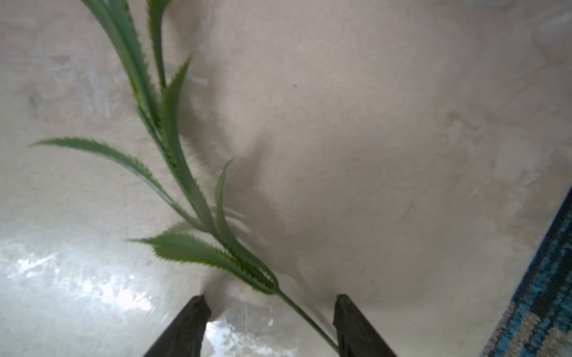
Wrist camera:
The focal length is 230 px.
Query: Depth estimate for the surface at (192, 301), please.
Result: 8.5 cm.
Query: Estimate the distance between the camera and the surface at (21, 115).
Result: 7.5 cm.
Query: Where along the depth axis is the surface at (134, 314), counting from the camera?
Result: 9.0 cm.
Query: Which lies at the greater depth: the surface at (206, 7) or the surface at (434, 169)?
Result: The surface at (434, 169).
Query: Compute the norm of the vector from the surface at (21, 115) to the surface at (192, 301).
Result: 8.9 cm.
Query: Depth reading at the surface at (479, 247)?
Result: 11.0 cm.
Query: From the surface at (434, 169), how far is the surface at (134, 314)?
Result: 14.0 cm.
